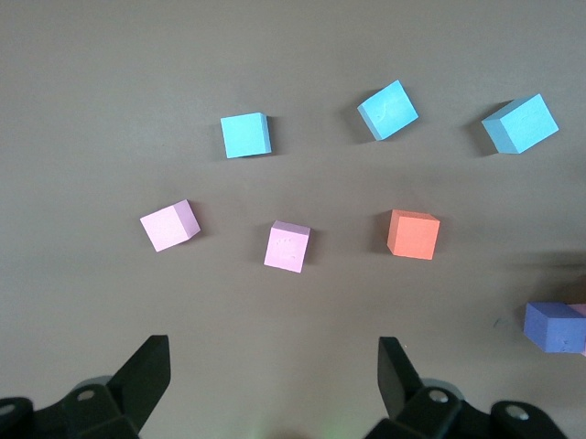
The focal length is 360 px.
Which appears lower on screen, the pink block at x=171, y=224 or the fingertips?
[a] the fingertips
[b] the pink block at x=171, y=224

[a]

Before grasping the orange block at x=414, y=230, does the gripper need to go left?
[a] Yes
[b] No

[b]

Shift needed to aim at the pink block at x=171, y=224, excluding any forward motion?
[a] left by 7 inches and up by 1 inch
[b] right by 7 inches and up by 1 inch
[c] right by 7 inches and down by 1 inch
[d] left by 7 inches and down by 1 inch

[a]

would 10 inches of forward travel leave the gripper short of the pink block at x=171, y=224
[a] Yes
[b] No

[a]

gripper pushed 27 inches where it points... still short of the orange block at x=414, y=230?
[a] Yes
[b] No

[b]

